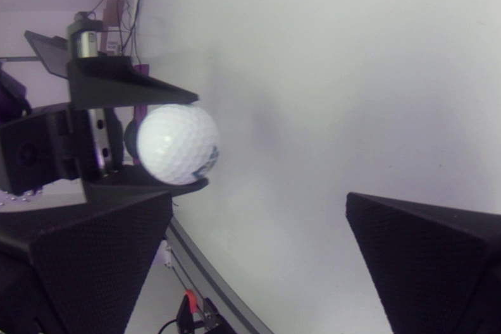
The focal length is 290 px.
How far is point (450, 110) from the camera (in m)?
0.139
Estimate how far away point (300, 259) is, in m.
0.246
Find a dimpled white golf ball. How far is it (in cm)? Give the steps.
Location: (179, 138)
Endpoints: (178, 104), (178, 184)
Size in pixels = 184 - 104 = 80 px
Real size ~ 3.9 cm
Depth = focal length * real size / size in pixels = 290 * 3.9 / 80 = 14.1 cm
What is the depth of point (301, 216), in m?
0.246
